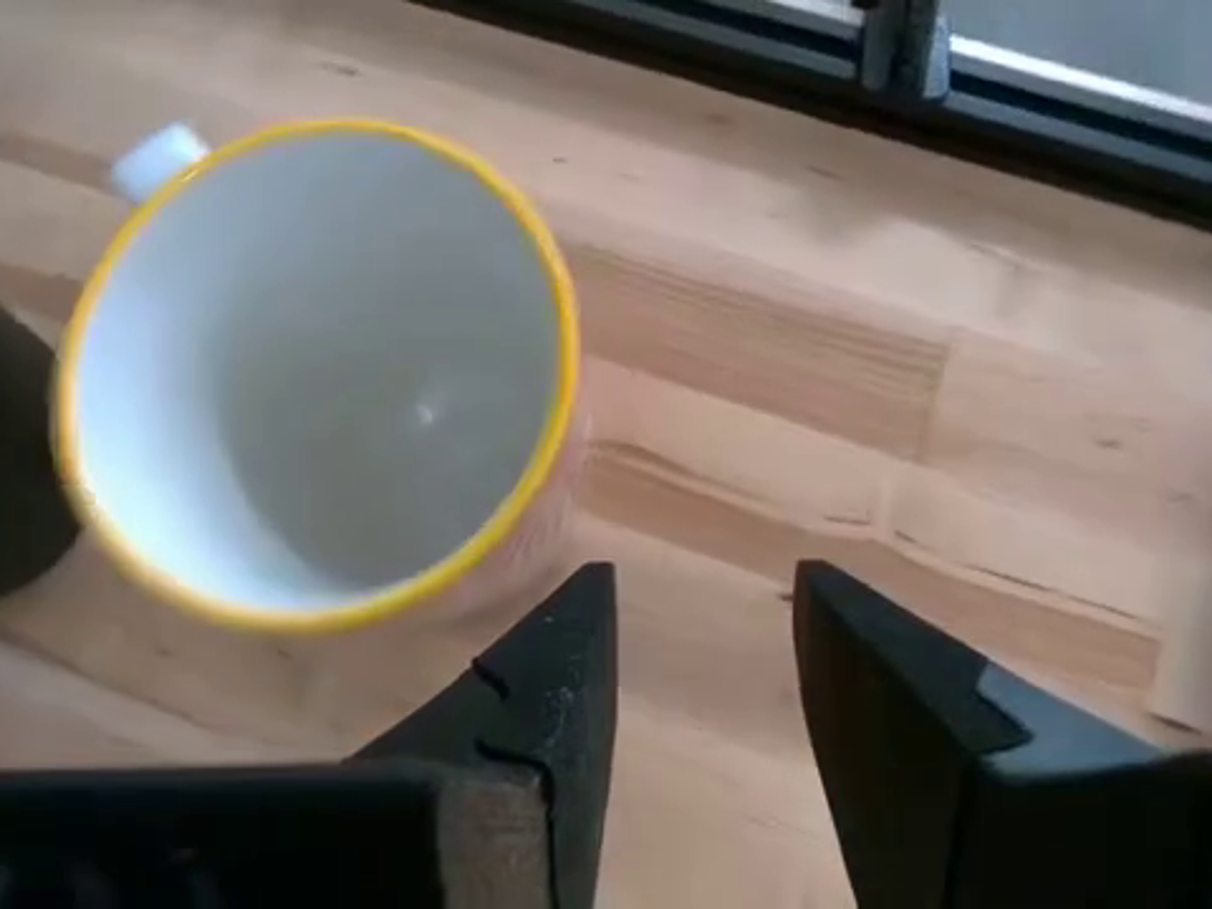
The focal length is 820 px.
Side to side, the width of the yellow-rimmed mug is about 8.3 centimeters.
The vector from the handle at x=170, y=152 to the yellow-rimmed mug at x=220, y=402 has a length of 4.8 centimeters.
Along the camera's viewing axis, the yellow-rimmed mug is 15.5 centimeters out.
